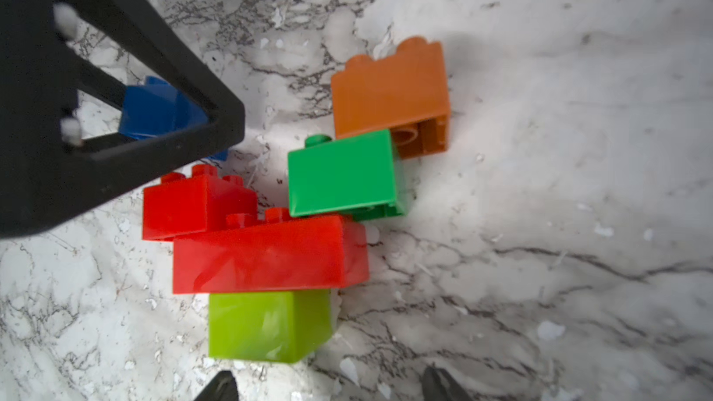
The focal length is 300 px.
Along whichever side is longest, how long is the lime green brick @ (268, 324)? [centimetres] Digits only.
4.3
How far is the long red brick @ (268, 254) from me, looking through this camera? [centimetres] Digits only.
9.0
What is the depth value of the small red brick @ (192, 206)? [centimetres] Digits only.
9.9
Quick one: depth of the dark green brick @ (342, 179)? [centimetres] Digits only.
8.4
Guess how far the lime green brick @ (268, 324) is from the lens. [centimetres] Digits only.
8.9
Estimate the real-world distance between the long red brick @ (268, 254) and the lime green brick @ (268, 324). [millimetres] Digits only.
20
